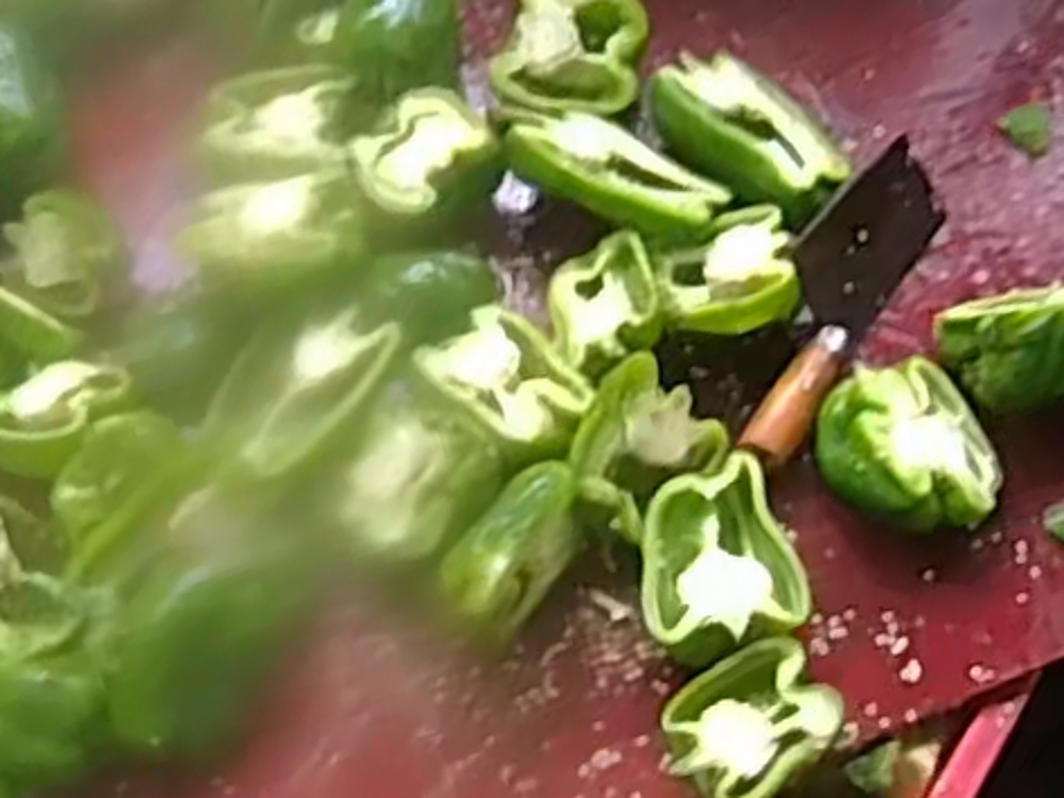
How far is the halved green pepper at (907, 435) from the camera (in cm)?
69.1
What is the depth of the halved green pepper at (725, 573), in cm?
66.6
